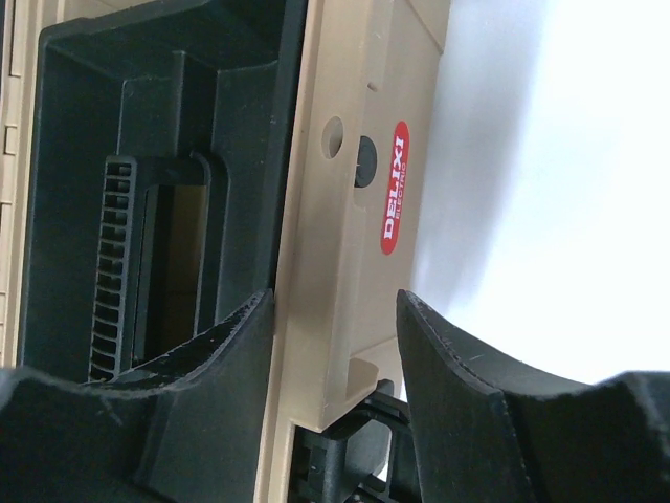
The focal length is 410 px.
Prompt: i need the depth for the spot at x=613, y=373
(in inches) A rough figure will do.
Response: 9

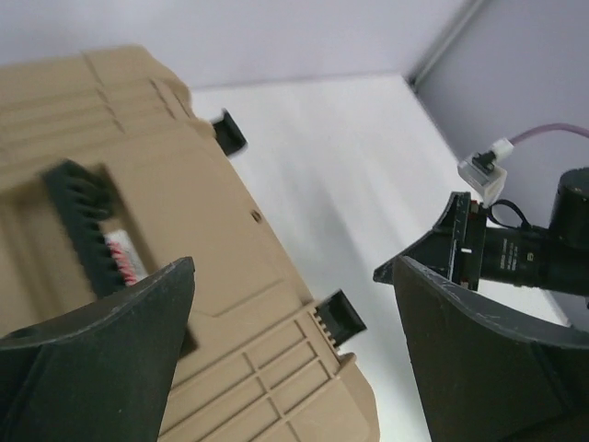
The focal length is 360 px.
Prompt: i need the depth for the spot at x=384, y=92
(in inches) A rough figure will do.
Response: 31

